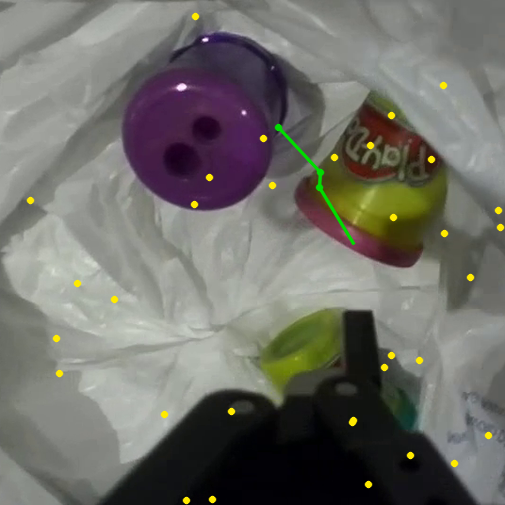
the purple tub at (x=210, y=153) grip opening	1.7 in
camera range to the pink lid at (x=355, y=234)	9.0 in
